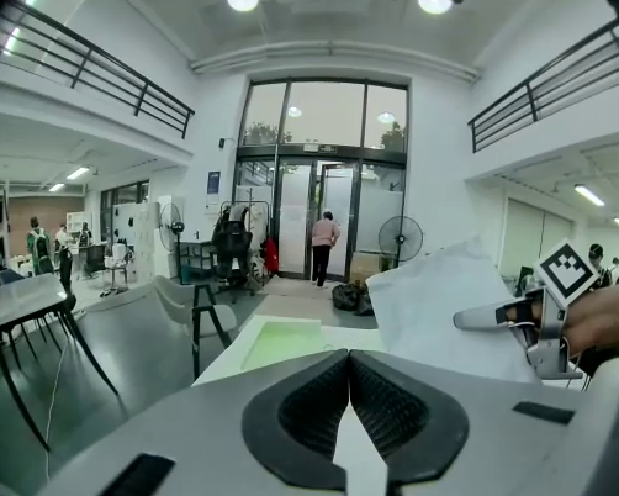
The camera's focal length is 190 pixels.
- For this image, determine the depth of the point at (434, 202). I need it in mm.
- The depth is 2927 mm.
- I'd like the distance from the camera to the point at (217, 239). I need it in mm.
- Looks like 2451 mm.
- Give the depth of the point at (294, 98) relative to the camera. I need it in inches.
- It's about 139.1 in away.
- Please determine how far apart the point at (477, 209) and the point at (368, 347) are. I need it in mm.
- Somewhere around 3953 mm.
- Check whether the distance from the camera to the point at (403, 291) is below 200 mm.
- Nope.
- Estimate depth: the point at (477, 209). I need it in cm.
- Depth: 272.6 cm.
